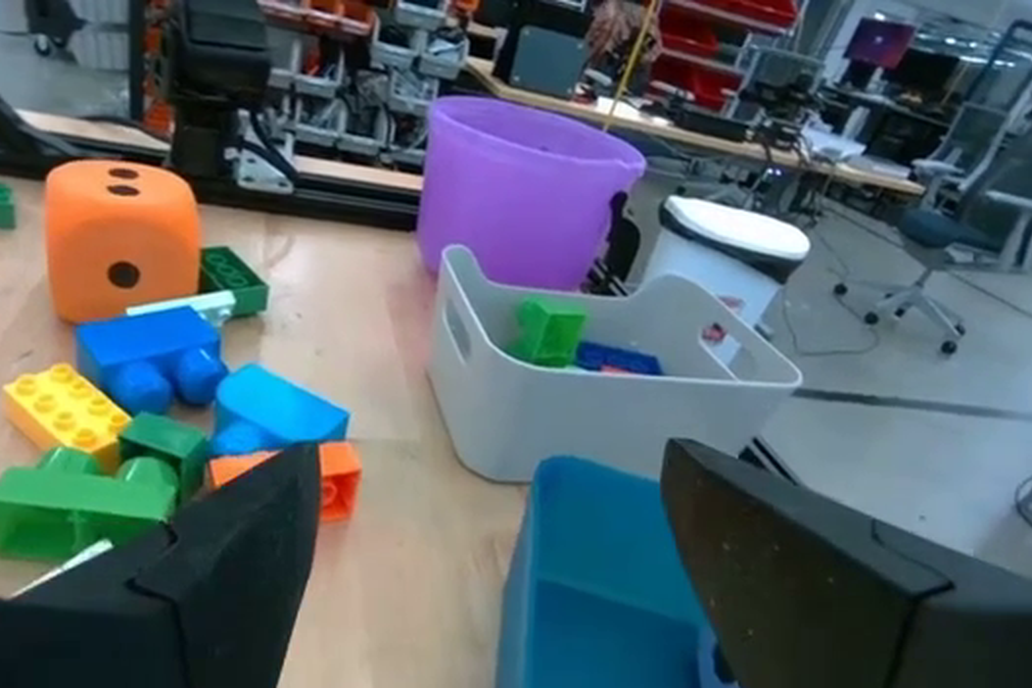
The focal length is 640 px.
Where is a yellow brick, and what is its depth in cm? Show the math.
Location: (61, 412)
Edges: (43, 447), (95, 386)
Apparent span = √((95 - 43)² + (447 - 386)²) = 80 px
Physical span ≈ 3.5 cm
Depth = focal length · physical span / apparent span = 640 · 3.5 / 80 = 28.0 cm
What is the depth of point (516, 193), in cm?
45.2
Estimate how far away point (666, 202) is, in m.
1.953
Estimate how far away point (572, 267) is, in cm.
50.6
